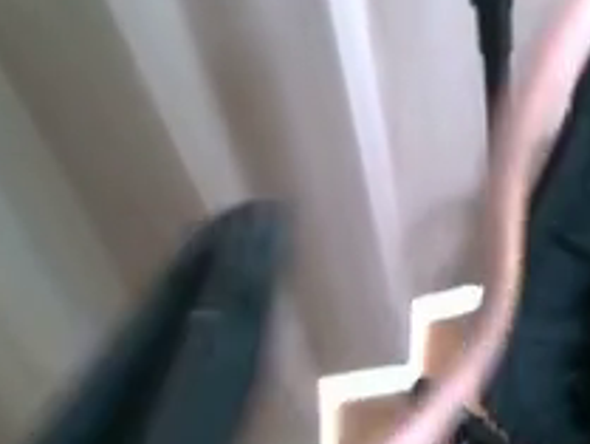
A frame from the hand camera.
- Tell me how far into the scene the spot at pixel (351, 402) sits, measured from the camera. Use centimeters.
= 138.2
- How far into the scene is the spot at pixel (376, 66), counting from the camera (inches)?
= 40.6
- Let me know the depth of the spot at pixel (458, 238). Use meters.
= 1.305
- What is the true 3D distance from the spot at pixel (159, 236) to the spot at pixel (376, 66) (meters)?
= 0.298
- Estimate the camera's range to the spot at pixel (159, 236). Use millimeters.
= 984
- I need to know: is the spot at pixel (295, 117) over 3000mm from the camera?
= Nope
